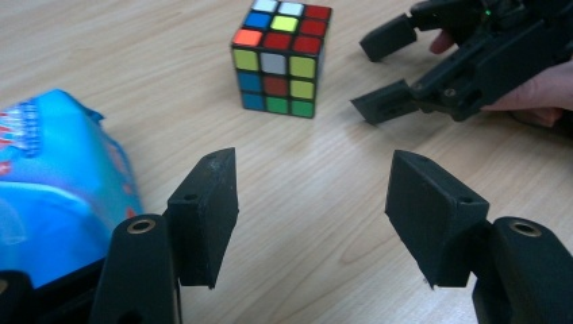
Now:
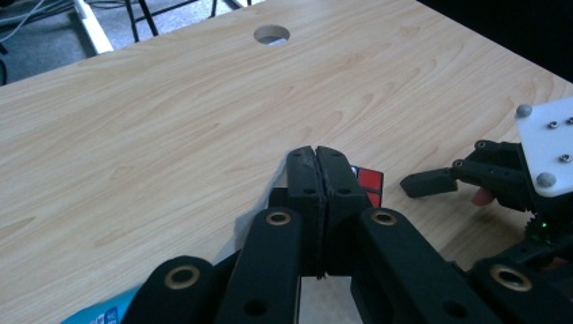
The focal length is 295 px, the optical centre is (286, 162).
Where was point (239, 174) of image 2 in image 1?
[199, 50]
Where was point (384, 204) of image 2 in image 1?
[345, 68]
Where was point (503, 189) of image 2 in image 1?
[459, 18]
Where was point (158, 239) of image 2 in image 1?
[113, 102]
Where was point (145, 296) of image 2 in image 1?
on the gripper
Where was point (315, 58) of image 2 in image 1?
out of view
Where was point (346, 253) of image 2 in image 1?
on the gripper
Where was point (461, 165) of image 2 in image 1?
[418, 8]
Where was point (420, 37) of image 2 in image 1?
out of view
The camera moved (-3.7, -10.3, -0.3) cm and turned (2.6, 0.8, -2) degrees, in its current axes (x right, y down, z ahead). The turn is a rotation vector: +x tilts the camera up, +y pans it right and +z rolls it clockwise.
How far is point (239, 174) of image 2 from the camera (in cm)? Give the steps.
Match in image 1: (199, 50)
Lens distortion: small
With the camera's turn undone = (199, 50) rotated by (-2.6, -0.8, 2) degrees = (200, 62)
Shift in y = 62 − 174 = -112 px
Pixels from centre = 62 − 162 = -100 px
Depth = (focal length × move down − pixels from centre × move ahead) / shift = (295 × (-10.3) − (-100) × (-0.3)) / (-112) = (-3038.5 − 30) / (-112) = -3068.5 / (-112) = 27.4 cm
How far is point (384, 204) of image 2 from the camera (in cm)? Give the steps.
Match in image 1: (345, 68)
Lens distortion: small
With the camera's turn undone = (345, 68) rotated by (-2.6, -0.8, 2) degrees = (343, 85)
Shift in y = 85 − 204 = -119 px
Pixels from centre = 85 − 162 = -77 px
Depth = (focal length × move down − pixels from centre × move ahead) / shift = (295 × (-10.3) − (-77) × (-0.3)) / (-119) = (-3038.5 − 23.1) / (-119) = -3061.6 / (-119) = 25.7 cm
